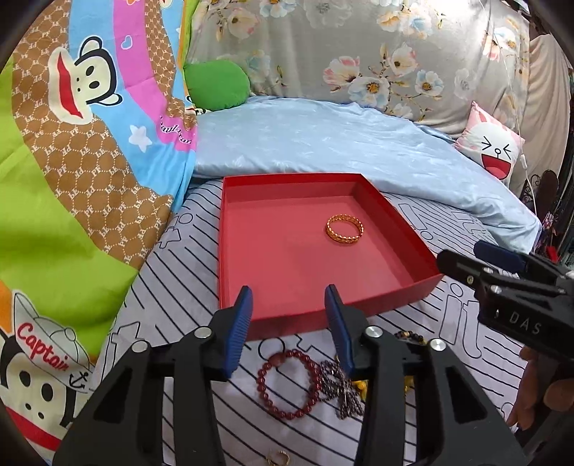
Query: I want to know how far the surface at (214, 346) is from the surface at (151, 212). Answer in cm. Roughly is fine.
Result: 32
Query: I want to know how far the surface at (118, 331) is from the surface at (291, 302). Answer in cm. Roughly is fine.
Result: 20
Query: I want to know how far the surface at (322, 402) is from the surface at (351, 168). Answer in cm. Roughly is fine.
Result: 40
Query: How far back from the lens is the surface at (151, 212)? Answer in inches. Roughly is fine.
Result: 12
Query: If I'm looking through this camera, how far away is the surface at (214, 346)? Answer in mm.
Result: 71
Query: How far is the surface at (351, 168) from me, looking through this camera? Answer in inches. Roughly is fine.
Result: 17
